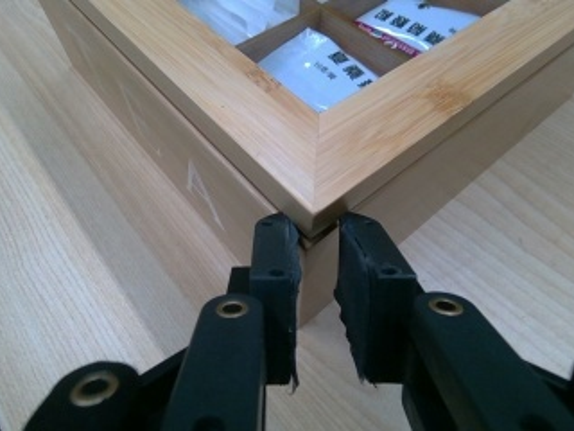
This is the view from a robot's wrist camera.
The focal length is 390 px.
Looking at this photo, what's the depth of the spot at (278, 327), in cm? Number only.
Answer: 7.1
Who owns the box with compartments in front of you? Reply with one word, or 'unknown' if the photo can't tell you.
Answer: Unknown
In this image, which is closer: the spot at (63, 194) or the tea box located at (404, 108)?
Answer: tea box located at (404, 108)
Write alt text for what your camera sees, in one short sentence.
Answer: Two black gripper fingers at the corner of a wooden box with compartments holding small packets, on a light wood-grain surface.
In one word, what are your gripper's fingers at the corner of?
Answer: Box
